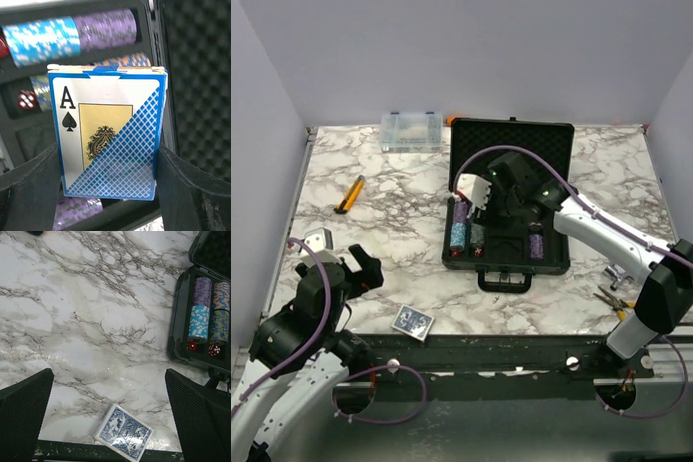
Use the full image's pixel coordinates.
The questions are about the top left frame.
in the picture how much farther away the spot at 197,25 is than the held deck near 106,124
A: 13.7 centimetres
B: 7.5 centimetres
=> A
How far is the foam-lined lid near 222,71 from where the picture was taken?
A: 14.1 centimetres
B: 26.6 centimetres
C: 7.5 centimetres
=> B
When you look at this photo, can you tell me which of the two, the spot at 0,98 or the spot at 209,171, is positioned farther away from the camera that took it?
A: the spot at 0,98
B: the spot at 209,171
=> B
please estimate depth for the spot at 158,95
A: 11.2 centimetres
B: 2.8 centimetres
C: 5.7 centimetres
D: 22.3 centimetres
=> A
